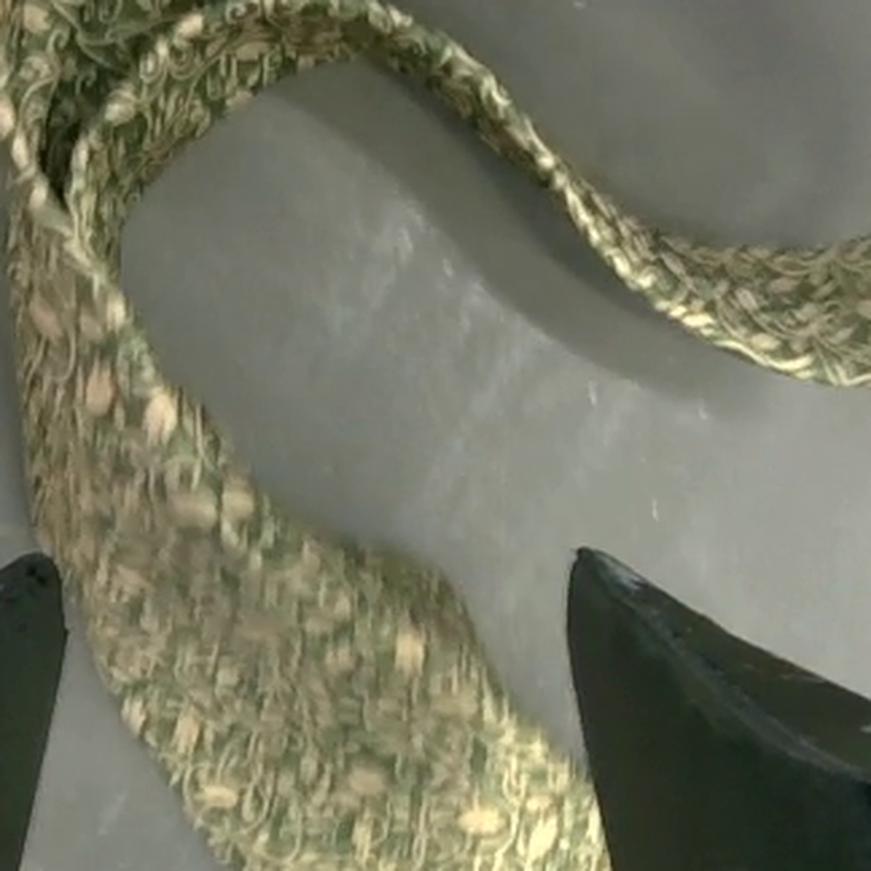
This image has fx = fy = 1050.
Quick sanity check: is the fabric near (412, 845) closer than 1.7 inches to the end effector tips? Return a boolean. False
